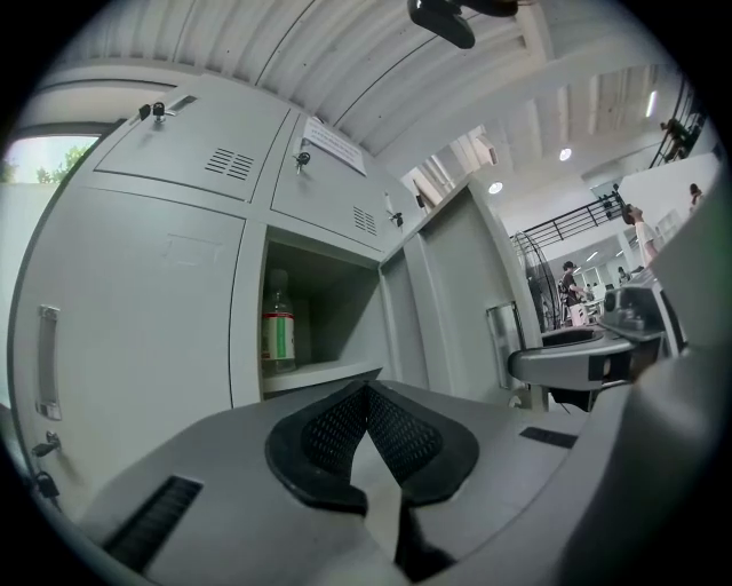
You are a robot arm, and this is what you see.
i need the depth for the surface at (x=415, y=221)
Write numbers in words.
Six hundred thirty-two millimetres
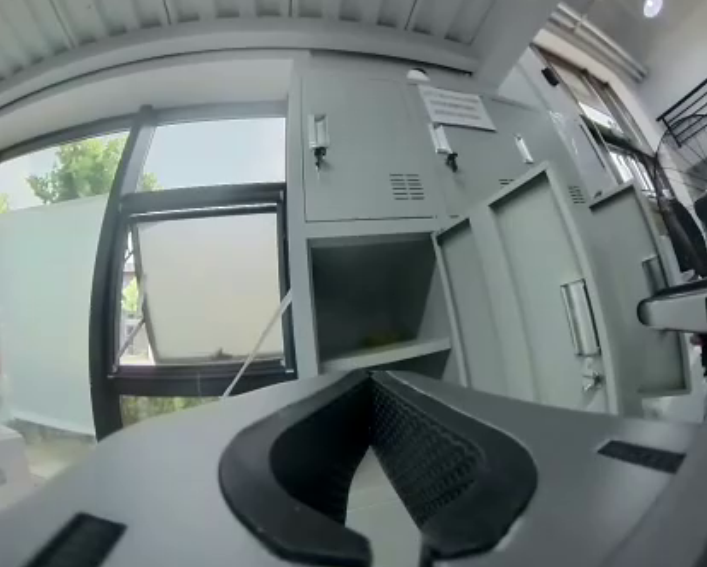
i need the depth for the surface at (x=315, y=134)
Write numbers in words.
Four hundred seventy-nine millimetres
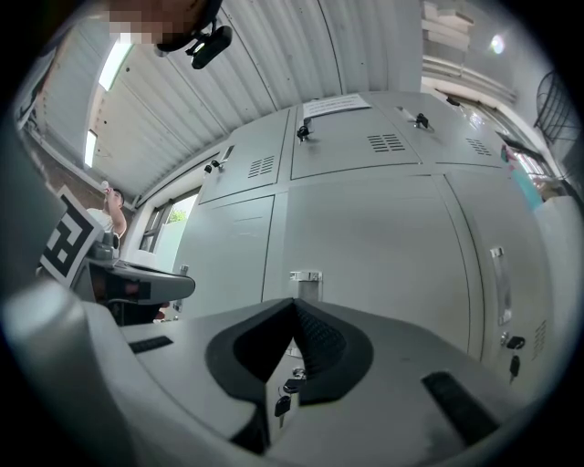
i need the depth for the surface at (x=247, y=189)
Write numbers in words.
Three hundred one millimetres
